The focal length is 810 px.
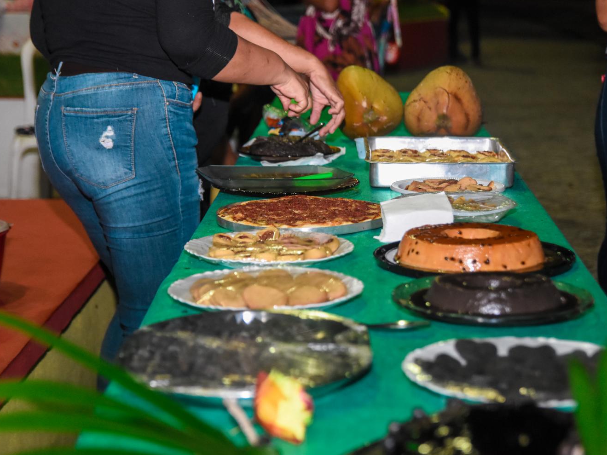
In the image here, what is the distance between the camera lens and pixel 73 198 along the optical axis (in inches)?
69.1

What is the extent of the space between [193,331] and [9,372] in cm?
103

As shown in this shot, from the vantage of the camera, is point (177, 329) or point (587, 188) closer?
point (177, 329)

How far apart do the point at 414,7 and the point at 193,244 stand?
1053 cm

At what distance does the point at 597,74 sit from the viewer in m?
9.58

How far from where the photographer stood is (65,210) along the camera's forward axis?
3186mm

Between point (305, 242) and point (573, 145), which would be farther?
point (573, 145)

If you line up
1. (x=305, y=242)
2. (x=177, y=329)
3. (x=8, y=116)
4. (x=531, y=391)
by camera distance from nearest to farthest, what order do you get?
(x=531, y=391) → (x=177, y=329) → (x=305, y=242) → (x=8, y=116)

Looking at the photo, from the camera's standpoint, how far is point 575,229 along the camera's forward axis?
4.13 meters

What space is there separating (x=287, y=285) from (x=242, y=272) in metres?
0.11

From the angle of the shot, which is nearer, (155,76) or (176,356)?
(176,356)

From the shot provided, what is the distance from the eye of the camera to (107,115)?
1.60m

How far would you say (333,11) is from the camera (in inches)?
124

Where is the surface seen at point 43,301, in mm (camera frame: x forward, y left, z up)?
(2229, 717, -203)

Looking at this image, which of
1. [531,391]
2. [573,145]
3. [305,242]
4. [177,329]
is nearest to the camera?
[531,391]

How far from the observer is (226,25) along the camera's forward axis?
5.44ft

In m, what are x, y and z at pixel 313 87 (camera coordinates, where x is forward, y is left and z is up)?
(1.90, -0.02, 0.33)

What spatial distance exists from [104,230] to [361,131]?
97cm

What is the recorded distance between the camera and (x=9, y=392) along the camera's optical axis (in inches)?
21.0

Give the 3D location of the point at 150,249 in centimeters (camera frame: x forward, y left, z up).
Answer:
(168, 32, -5)

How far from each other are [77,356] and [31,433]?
1.40 m

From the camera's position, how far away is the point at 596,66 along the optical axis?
1031 cm

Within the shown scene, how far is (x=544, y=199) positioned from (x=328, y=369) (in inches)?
163
